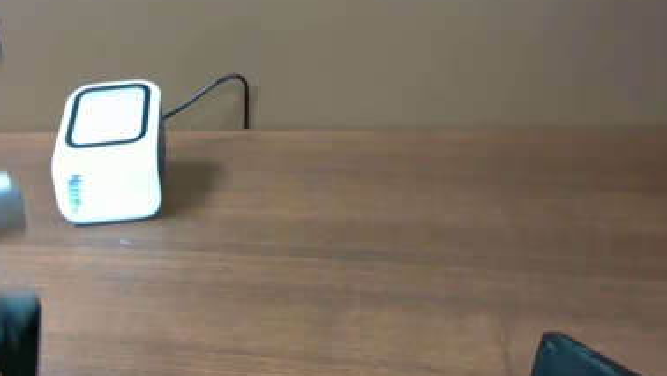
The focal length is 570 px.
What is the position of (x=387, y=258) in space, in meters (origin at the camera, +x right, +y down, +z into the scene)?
(0.038, 0.051, 0.433)

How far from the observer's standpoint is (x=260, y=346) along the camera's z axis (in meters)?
0.354

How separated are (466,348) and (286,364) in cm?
10.6

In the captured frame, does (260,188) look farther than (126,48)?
No

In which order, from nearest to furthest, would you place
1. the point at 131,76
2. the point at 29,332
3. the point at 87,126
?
the point at 29,332 → the point at 87,126 → the point at 131,76

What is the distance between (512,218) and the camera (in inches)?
18.77

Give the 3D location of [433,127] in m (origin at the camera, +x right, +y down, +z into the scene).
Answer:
(0.104, -0.065, 0.628)

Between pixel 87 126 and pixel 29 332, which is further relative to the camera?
pixel 87 126

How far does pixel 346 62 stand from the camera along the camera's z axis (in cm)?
59.9

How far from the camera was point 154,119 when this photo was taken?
0.489 metres

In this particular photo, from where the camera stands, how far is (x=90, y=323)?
1.214 feet

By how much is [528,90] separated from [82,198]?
0.446 m

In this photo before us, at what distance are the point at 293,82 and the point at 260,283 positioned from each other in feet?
0.897

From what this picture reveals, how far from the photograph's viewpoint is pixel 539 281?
41.0 cm

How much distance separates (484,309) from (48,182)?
41.9cm

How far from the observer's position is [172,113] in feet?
2.085

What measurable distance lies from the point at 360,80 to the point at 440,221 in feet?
0.659

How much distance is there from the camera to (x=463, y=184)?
1.724ft

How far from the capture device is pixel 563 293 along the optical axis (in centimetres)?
39.9

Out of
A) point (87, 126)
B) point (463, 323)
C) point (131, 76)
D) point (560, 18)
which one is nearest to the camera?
point (463, 323)

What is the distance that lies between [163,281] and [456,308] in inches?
7.93

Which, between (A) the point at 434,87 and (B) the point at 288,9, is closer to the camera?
(B) the point at 288,9

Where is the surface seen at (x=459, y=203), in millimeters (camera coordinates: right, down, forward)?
(103, 12, 496)
